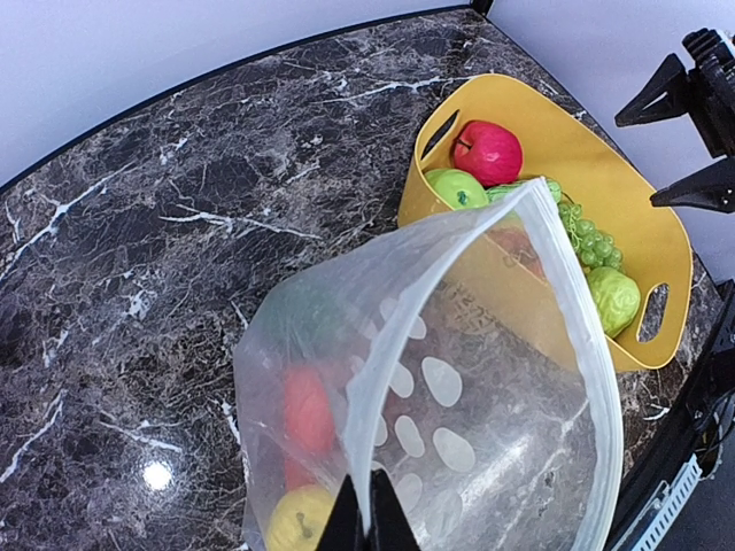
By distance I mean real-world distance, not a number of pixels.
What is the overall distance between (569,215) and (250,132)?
378 millimetres

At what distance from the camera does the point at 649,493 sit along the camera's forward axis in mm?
338

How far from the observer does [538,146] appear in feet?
1.342

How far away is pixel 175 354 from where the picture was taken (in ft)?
1.075

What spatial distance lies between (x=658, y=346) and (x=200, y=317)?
0.437m

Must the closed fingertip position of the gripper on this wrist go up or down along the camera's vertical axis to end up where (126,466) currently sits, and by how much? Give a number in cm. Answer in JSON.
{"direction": "down", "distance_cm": 11.5}

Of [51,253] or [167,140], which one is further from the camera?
[167,140]

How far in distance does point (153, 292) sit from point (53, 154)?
25.0 centimetres

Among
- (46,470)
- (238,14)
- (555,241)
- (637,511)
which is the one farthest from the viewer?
(238,14)

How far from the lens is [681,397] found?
39.0 centimetres

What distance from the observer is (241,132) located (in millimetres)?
422

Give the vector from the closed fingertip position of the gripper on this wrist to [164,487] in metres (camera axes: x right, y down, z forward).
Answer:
(-0.171, 0.130, 0.191)

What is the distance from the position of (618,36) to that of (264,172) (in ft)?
2.008

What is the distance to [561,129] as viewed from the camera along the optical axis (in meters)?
0.375

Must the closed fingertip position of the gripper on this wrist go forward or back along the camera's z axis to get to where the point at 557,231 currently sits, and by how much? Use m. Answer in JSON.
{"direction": "forward", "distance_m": 0.019}

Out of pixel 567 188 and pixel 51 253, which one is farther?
pixel 567 188

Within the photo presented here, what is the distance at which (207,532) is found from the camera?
276mm

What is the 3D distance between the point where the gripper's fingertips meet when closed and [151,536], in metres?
0.308

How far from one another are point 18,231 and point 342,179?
1.273 ft

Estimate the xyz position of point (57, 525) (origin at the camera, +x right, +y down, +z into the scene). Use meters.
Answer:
(-0.284, 0.235, 0.246)

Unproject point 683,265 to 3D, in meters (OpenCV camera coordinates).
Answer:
(0.357, -0.013, 0.328)

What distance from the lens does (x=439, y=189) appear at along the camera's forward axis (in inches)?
13.47

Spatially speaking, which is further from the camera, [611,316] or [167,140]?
[167,140]

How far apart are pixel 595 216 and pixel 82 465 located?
61.8 cm

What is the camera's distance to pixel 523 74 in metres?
0.554

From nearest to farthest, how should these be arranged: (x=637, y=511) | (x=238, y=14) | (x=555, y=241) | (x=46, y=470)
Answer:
1. (x=555, y=241)
2. (x=46, y=470)
3. (x=637, y=511)
4. (x=238, y=14)

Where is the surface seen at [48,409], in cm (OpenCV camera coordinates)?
(-29.7, 12.7, 28.4)
